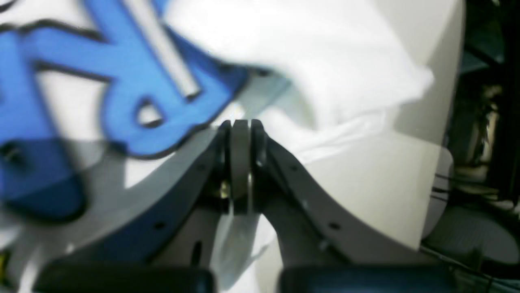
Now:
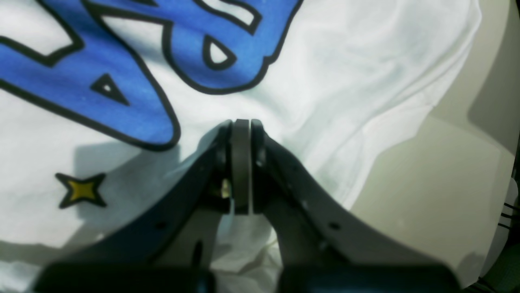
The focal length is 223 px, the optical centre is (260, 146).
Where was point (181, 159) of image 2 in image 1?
hidden
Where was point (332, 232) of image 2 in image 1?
on the gripper
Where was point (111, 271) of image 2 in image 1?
on the gripper
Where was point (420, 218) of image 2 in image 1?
[367, 214]
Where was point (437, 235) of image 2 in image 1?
[381, 223]
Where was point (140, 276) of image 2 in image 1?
on the gripper
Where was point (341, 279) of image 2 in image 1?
on the gripper
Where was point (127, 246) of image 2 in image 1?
on the gripper
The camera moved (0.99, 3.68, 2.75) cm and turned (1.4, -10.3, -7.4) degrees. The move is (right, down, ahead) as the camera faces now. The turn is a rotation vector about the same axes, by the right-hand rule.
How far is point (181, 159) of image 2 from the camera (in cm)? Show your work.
Same point in image 1: hidden, so can't triangulate
Estimated depth ~ 11.6 cm
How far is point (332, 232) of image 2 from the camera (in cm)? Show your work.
Same point in image 1: it moves with the camera, so can't triangulate
Estimated depth ~ 5.8 cm
